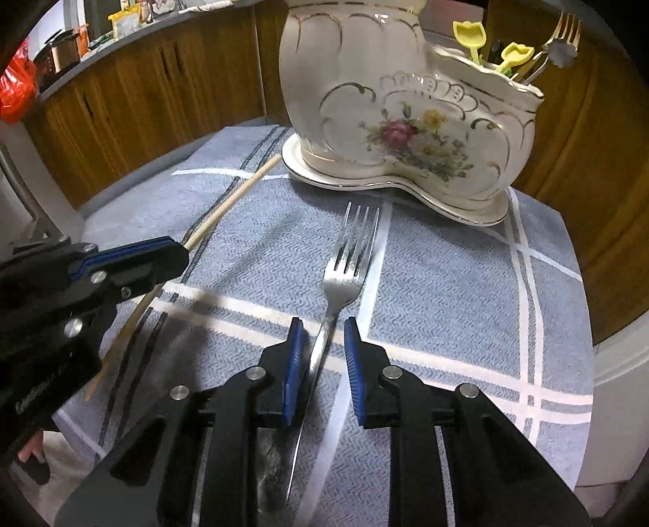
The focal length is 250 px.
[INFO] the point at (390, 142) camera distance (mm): 133
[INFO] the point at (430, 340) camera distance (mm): 126
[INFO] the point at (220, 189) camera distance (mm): 192
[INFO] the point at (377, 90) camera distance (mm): 102
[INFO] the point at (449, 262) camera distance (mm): 154
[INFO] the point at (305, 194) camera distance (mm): 187
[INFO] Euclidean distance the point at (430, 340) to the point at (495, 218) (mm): 102
